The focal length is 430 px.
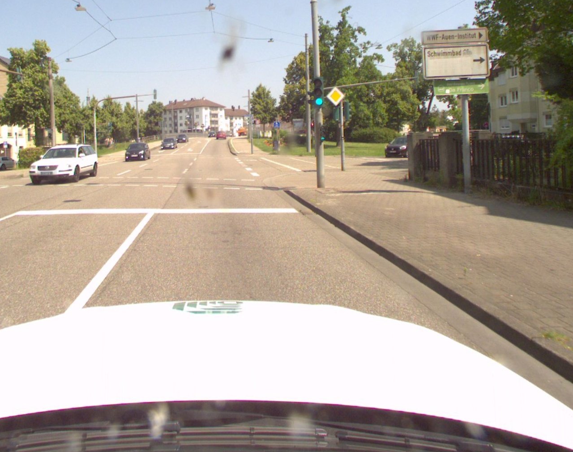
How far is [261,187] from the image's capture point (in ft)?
45.7

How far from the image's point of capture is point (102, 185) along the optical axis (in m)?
14.2

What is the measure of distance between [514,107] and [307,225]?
50.3 metres

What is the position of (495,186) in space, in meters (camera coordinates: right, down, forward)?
(4.44, -0.97, 10.64)

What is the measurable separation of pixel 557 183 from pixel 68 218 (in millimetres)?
9460

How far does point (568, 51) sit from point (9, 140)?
54122 millimetres

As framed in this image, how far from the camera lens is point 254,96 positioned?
7202cm

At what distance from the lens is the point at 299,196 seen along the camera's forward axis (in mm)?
11133

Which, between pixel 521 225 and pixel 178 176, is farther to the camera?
pixel 178 176

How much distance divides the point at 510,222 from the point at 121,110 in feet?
194

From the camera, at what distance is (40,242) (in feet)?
20.2

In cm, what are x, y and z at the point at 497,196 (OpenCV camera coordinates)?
(432, -72, 1031)

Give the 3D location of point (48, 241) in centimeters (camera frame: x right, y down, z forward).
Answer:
(-363, 27, 622)

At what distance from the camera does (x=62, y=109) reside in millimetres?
38119

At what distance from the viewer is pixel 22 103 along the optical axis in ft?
112

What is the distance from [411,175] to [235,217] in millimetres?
7981

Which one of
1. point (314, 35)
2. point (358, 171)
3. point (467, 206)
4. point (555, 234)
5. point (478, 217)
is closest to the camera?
point (555, 234)

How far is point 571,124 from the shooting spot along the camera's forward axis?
8.43 m

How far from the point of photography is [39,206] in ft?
31.1

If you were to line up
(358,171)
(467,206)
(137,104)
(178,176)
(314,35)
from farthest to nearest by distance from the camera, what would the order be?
(137,104) → (358,171) → (178,176) → (314,35) → (467,206)

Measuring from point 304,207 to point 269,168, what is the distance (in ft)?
39.7

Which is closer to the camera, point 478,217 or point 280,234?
point 280,234

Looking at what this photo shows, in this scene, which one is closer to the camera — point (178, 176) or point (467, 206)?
point (467, 206)
